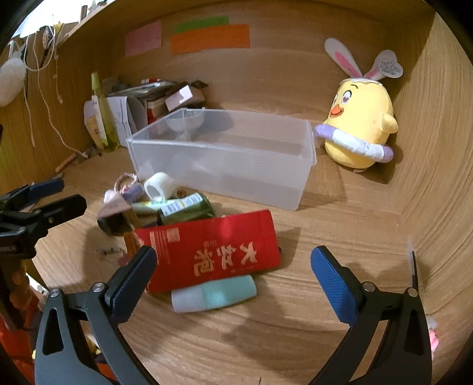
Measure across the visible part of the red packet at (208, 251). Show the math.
True span ≈ 5.1 cm
Edge pixels: (202, 219), (215, 279)
Span in the image = √((215 - 202)² + (279 - 219)²) = 61 px
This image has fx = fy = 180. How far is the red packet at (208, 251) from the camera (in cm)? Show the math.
Distance = focal length × true span / span in the image = 180 × 5.1 / 61 = 15.0 cm
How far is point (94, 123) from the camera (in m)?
0.344
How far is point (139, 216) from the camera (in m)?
0.219
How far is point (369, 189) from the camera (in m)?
0.253
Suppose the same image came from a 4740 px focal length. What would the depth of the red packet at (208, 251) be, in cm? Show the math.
Distance = focal length × true span / span in the image = 4740 × 5.1 / 61 = 396.3 cm
